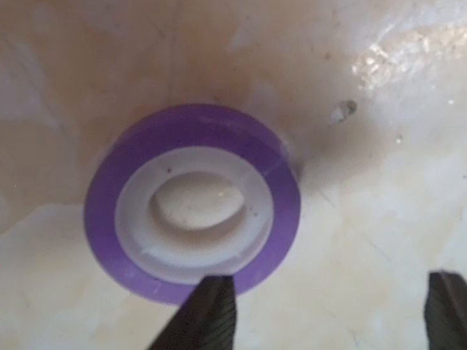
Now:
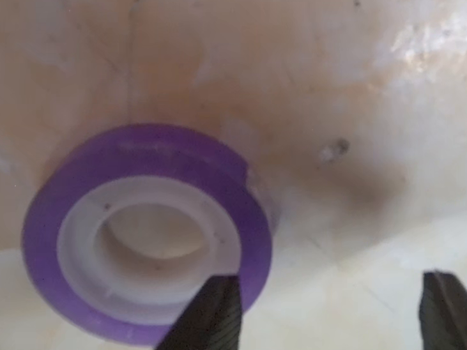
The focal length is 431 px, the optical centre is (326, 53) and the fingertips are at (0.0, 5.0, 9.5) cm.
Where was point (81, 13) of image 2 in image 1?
out of view
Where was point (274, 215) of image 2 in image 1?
[299, 179]
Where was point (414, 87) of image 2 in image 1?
[412, 56]
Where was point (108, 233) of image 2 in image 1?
[155, 197]
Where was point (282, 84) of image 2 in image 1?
[304, 52]
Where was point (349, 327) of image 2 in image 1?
[351, 276]
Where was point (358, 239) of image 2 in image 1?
[361, 193]
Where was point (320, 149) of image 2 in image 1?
[332, 110]
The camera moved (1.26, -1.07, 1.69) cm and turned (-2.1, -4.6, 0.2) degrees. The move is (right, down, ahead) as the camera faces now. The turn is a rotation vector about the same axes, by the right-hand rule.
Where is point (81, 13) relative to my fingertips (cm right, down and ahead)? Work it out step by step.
Same point in image 1: out of view, so can't triangulate
Estimated depth ~ 8.5 cm
Right of the camera = (x - centre x) * depth / focal length = (81 - 326) * 8.5 / 431 = -4.8 cm
Down from the camera = (y - centre y) * depth / focal length = (13 - 53) * 8.5 / 431 = -0.8 cm
Offset = (right, down, depth) - fingertips = (-4.8, -0.8, 8.5) - (0.0, 5.0, 9.5) = (-4.8, -5.8, -1.0) cm
Between the fingers? no
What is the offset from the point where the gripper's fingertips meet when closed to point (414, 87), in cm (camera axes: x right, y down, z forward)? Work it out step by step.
Same point in image 1: (412, 56)
Lens distortion: small
With the camera's turn undone = (412, 56) rotated by (2.1, 4.6, -0.2) degrees = (449, 40)
Parallax in y = 40 - 87 = -47 px
Pixels from centre = 40 - 53 = -13 px
Depth = (focal length * move down - pixels from centre * move ahead) / parallax = (431 * (-1.07) - (-13) * 1.69) / (-47) = (-461.17 - (-21.97)) / (-47) = -439.2 / (-47) = 9.3 cm
Right of the camera = (x - centre x) * depth / focal length = (414 - 326) * 9.3 / 431 = 1.9 cm
Down from the camera = (y - centre y) * depth / focal length = (87 - 53) * 9.3 / 431 = 0.7 cm
Offset = (right, down, depth) - fingertips = (1.9, 0.7, 9.3) - (0.0, 5.0, 9.5) = (1.9, -4.3, -0.2) cm
Between the fingers? no
